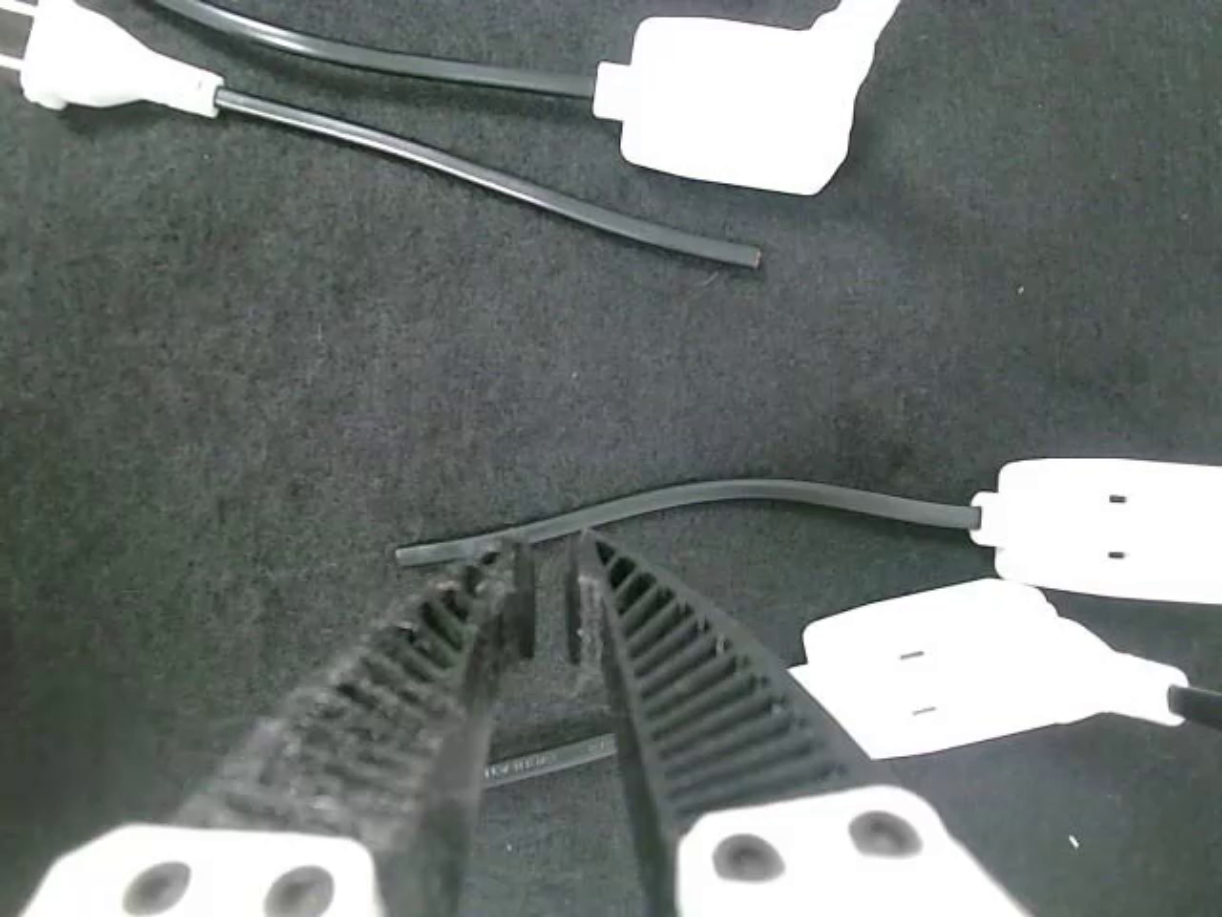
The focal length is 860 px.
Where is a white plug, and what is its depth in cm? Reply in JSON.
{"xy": [718, 100], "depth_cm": 18.8}
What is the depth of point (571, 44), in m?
0.205
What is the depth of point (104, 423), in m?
0.199
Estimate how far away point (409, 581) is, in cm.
19.6
